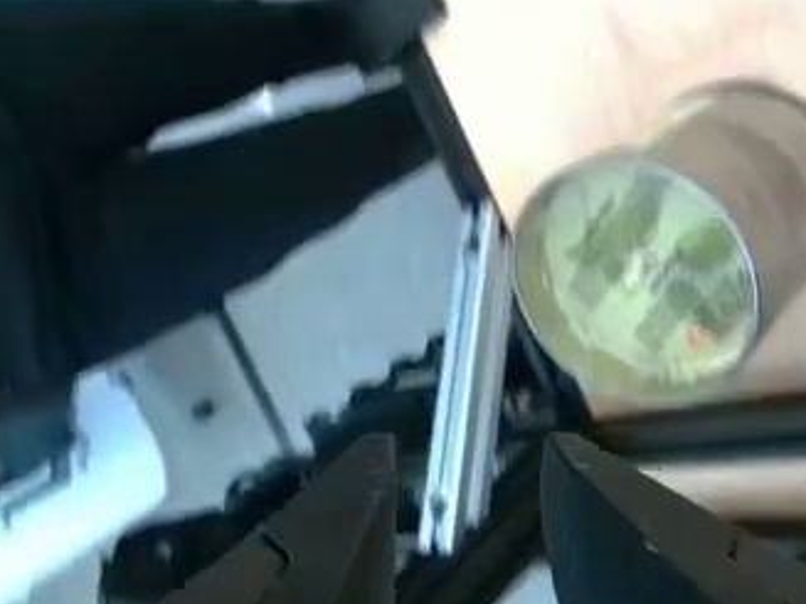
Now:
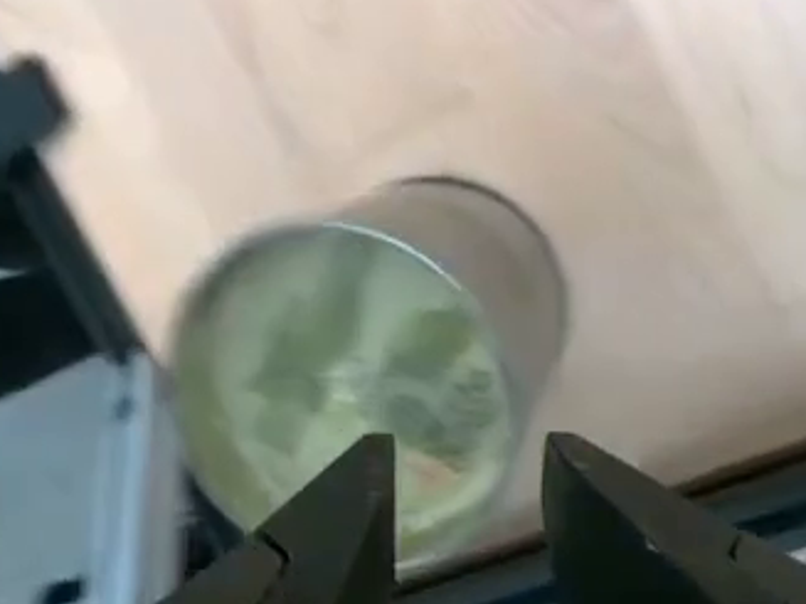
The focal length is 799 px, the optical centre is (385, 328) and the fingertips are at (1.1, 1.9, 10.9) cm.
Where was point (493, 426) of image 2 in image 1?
[746, 313]
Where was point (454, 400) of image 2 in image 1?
[721, 290]
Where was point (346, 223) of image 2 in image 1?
[649, 160]
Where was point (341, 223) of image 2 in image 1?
[646, 160]
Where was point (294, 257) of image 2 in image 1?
[609, 177]
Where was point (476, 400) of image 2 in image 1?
[737, 293]
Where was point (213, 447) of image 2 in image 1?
[539, 294]
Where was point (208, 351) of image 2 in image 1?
[540, 228]
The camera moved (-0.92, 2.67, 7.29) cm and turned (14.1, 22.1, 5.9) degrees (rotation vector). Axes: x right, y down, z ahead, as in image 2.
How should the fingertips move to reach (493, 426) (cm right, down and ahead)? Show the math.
In image 1: (746, 313)
Lens distortion: small
With the camera's turn undone = (746, 313) rotated by (-14.1, -22.1, -5.9) degrees = (425, 488)
Parallax in x = 425 − 493 = -68 px
Pixels from centre = 425 − 385 = 40 px
Depth = (focal length × move right − pixels from centre × move ahead) / parallax = (799 × (-0.92) − 40 × 7.29) / (-68) = (-735.08 − 291.6) / (-68) = -1026.68 / (-68) = 15.1 cm
Right of the camera = (x − centre x) × depth / focal length = (493 − 385) × 15.1 / 799 = 2.0 cm
Down from the camera = (y − centre y) × depth / focal length = (426 − 328) × 15.1 / 799 = 1.9 cm
Offset = (right, down, depth) − fingertips = (2.0, 1.9, 15.1) − (1.1, 1.9, 10.9) = (0.9, 0.0, 4.2) cm
Between the fingers? no
